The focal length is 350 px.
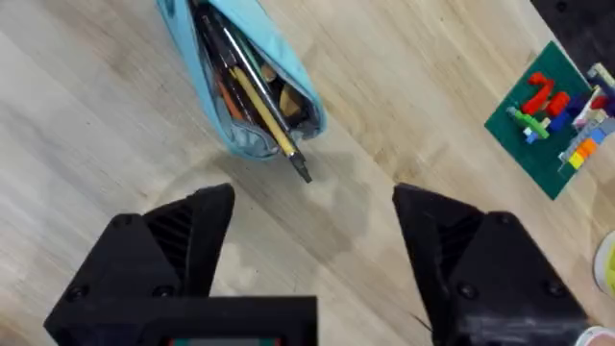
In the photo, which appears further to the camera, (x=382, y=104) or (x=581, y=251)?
(x=581, y=251)

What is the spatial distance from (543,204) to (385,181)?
24.7cm

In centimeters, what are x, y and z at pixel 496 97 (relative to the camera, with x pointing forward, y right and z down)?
(47.3, 24.8, -9.5)

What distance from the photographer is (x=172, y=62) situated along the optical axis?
14.80 inches

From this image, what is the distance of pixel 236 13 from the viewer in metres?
0.299

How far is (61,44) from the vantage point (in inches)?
13.80

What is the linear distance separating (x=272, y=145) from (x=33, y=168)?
24.0cm

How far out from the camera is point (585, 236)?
1.713 ft

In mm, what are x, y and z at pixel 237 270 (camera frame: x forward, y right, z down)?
(404, -85, 118)

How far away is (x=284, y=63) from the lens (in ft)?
1.040

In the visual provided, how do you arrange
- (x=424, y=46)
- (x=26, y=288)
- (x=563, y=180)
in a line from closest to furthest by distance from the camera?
(x=26, y=288)
(x=424, y=46)
(x=563, y=180)

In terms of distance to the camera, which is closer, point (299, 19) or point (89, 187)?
point (89, 187)

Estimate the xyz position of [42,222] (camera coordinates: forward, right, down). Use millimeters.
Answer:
(355, -273, 55)

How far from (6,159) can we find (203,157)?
0.185 m

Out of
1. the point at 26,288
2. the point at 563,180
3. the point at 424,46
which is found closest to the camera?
the point at 26,288

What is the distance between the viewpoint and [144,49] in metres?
0.369

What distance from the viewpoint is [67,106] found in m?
0.355

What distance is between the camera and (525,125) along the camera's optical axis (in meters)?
0.463

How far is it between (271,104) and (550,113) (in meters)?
0.380

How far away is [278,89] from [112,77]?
171mm

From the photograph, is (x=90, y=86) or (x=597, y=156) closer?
(x=90, y=86)

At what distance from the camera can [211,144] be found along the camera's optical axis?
390mm

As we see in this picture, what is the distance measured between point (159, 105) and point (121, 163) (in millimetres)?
73
